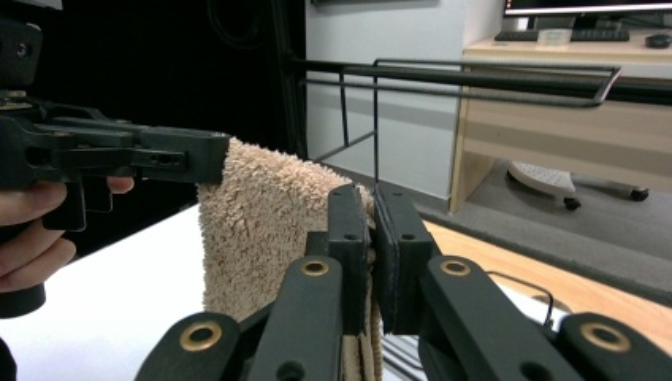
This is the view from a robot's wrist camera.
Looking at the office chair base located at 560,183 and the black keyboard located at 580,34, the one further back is the office chair base.
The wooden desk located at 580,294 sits four hundred seventeen millimetres from the camera.
